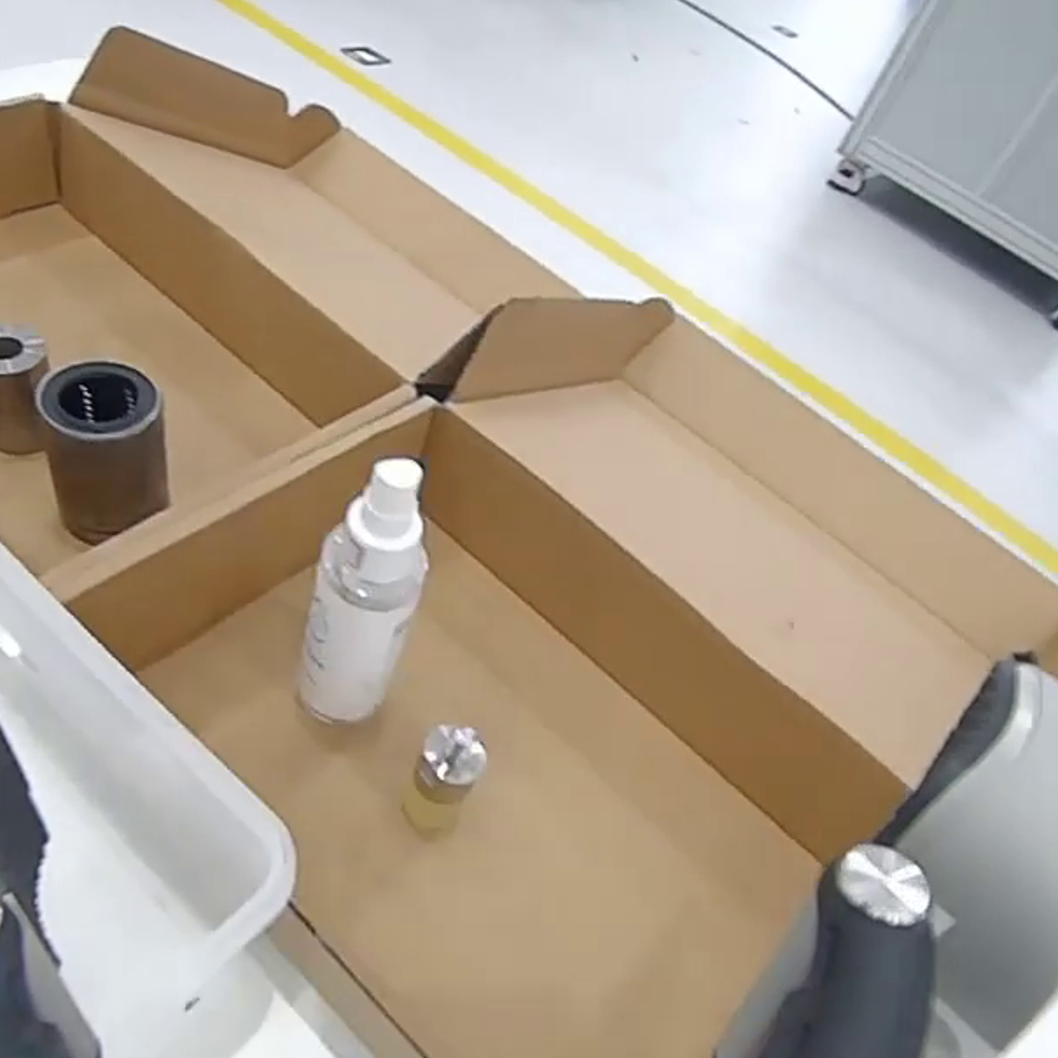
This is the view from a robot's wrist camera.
Check which of the bottle and the metal sleeve is farther from the camera.
the metal sleeve

How far should the jaws open to grab the bottle?
~1.6 inches

Say how far the metal sleeve near (4, 387) is from the dark bearing near (102, 448).
~3.1 inches

